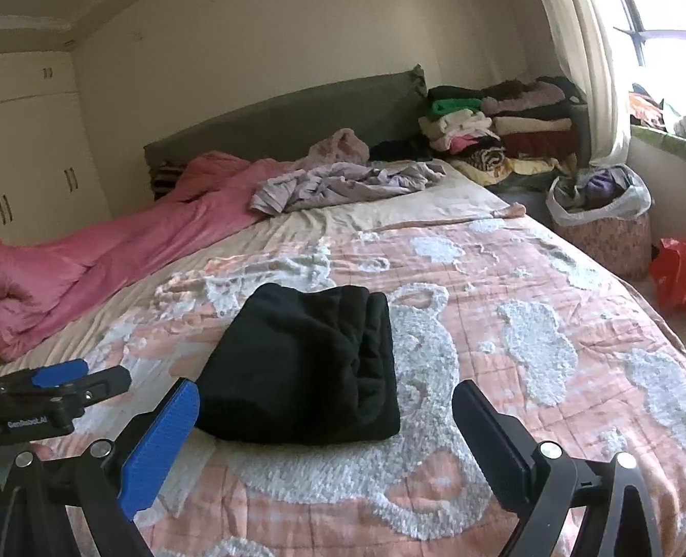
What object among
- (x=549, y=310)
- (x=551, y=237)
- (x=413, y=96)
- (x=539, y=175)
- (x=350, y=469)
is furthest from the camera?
(x=413, y=96)

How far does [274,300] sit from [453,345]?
234mm

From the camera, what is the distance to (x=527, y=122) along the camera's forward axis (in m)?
1.336

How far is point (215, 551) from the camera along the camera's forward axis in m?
0.167

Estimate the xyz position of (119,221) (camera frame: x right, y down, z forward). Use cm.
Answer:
(-91.1, -24.9, 104.7)

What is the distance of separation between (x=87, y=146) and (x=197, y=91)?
4.197 feet

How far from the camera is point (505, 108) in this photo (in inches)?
54.98

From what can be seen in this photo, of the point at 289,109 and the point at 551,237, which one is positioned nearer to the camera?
the point at 551,237

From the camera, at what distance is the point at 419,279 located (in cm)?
49.0

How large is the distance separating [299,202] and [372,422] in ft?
3.206

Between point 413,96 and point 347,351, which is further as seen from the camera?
point 413,96

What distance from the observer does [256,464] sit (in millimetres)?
241

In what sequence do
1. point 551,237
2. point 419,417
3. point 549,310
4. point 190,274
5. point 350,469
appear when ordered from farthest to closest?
point 190,274
point 551,237
point 549,310
point 419,417
point 350,469

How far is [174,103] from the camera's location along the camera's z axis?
1.991 m

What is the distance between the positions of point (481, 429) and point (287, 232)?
87.1cm

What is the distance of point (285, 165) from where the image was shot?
71.59 inches

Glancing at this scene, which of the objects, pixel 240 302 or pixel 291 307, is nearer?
pixel 291 307

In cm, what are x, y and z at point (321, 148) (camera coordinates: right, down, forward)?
(-12.1, -76.9, 175.6)

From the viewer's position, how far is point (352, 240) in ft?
2.365

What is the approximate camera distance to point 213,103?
2012 mm

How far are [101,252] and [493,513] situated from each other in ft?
4.056

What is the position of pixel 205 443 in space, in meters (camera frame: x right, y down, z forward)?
(-0.139, 0.168, 0.267)

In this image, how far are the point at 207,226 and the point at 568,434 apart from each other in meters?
1.104
